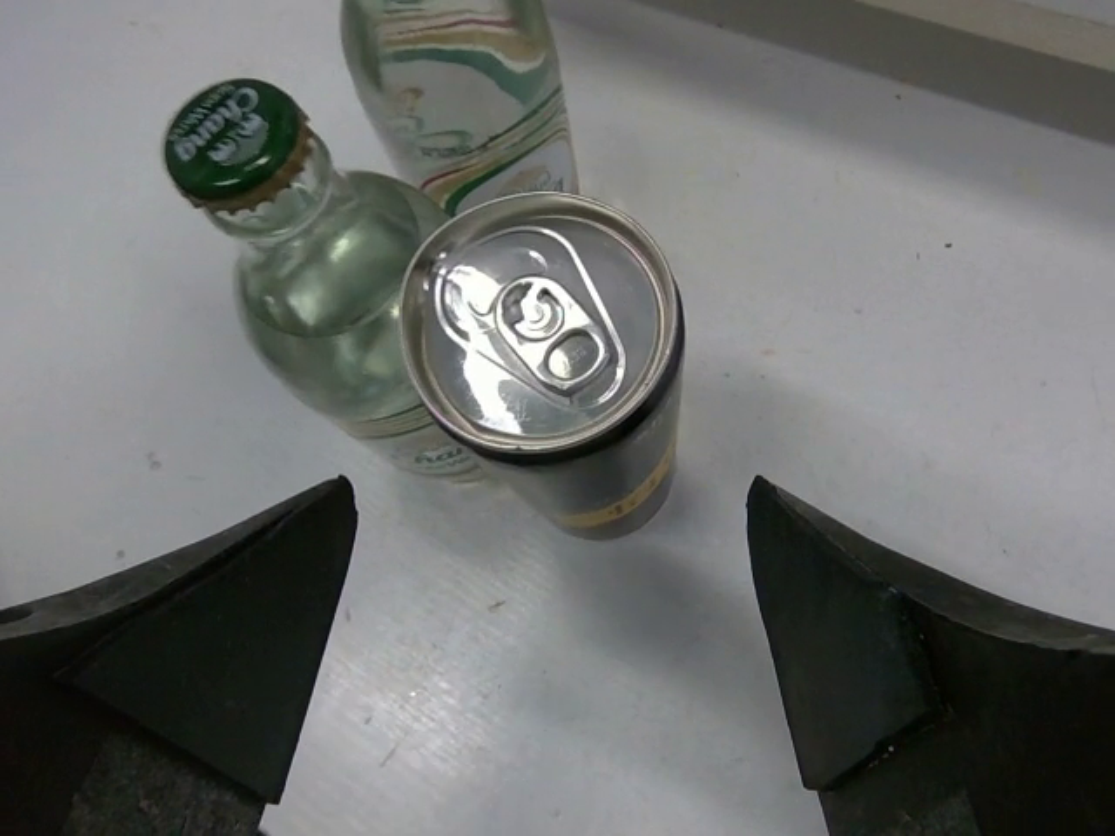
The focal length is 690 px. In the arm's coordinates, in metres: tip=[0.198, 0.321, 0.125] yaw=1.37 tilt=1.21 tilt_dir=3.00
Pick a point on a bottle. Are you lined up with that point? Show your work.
Bottle: at (455, 77)
Spot straight below the gripper: (547, 499)
Gap right in the picture ≈ -0.027 m
Gap up in the picture ≈ 0.120 m
Picture right, in the arm's axes = (cos(yaw), sin(yaw)) = (cos(1.37), sin(1.37)) = (0.199, 0.980)
Picture up, in the arm's axes = (-sin(yaw), cos(yaw)) = (-0.980, 0.199)
Move = gap right × picture right + gap up × picture up = -0.027 × (0.199, 0.980) + 0.120 × (-0.980, 0.199) = (-0.123, -0.003) m
Goal = tip + move = (0.198, 0.321) + (-0.123, -0.003) = (0.075, 0.318) m
Distance to move = √((-0.123)² + (-0.003)²) = 0.123 m
Lined up (within 0.02 m)? 0.123 ≥ 0.02, so no
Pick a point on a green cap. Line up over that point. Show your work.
Green cap: at (237, 140)
Spot straight below the gripper: (547, 499)
Gap right in the picture ≈ -0.048 m
Gap up in the picture ≈ 0.057 m
Picture right, in the arm's axes = (cos(yaw), sin(yaw)) = (cos(1.37), sin(1.37)) = (0.199, 0.980)
Picture up, in the arm's axes = (-sin(yaw), cos(yaw)) = (-0.980, 0.199)
Move = gap right × picture right + gap up × picture up = -0.048 × (0.199, 0.980) + 0.057 × (-0.980, 0.199) = (-0.065, -0.036) m
Goal = tip + move = (0.198, 0.321) + (-0.065, -0.036) = (0.133, 0.285) m
Distance to move = √((-0.065)² + (-0.036)²) = 0.074 m
Lined up to begin with (within 0.02 m)? 0.074 ≥ 0.02, so no
